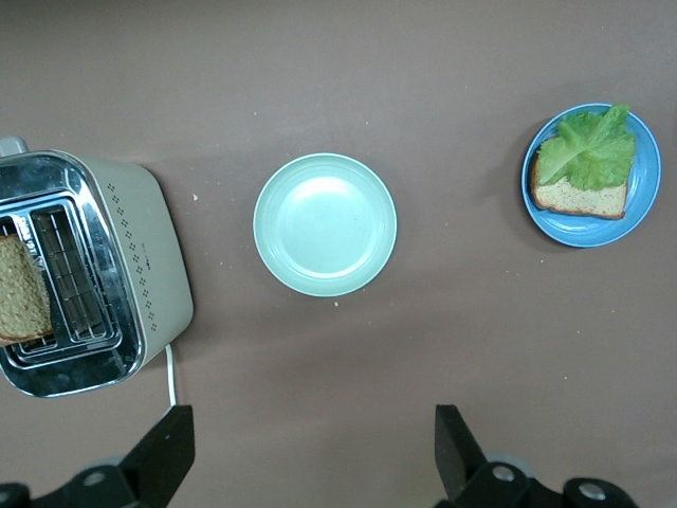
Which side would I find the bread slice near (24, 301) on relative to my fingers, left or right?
left

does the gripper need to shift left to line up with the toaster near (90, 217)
yes

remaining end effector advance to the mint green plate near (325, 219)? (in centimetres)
42.7 centimetres

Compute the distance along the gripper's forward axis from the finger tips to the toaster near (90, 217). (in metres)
0.247 metres

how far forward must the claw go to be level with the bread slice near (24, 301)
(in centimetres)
24.5 centimetres

